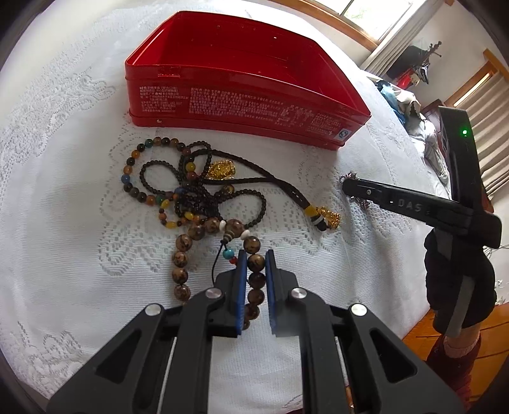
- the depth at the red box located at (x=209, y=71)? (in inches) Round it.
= 5
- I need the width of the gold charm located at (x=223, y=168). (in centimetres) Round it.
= 2
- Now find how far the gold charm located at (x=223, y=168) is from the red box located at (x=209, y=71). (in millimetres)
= 81
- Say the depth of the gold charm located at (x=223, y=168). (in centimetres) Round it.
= 16
